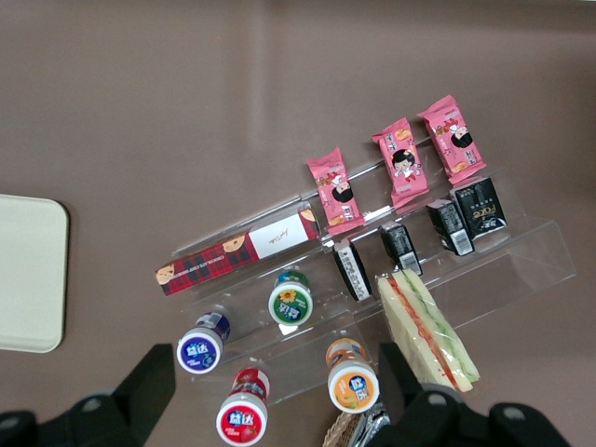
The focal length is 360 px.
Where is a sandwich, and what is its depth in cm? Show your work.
Location: (431, 346)
Opposite edges: (388, 275), (457, 390)
Size in the image = √((457 − 388)² + (390 − 275)²) = 134 px
Real size ≈ 14.3 cm
Depth = focal length × real size / size in the image = 360 × 14.3 / 134 = 38.4 cm
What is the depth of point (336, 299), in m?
0.571
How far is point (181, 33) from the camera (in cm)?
57.9
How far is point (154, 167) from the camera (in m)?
0.597
